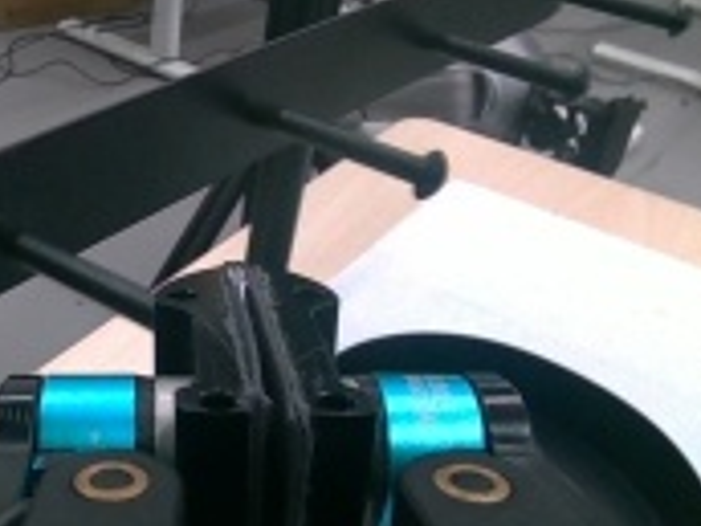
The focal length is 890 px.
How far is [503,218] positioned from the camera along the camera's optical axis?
1.795 ft

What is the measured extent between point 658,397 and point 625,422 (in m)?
0.067

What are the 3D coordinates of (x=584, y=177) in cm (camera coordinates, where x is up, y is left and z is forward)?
(5.4, -14.8, 63.3)

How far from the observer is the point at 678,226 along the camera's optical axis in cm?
59.2

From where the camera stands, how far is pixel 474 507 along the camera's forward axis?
0.241ft

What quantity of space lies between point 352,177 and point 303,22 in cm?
80.5

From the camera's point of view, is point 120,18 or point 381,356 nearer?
point 381,356

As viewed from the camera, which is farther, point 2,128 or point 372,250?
point 2,128

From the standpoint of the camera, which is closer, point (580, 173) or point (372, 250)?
point (372, 250)

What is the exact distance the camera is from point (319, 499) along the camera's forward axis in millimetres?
86

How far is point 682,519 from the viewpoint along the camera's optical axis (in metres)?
0.342

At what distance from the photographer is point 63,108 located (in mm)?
1983

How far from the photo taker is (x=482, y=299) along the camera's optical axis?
46.9cm

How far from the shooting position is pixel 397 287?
1.524 ft

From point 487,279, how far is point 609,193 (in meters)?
0.167

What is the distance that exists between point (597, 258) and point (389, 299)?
0.133 m

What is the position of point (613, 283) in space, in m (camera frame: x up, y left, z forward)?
(-0.012, -0.133, 0.504)
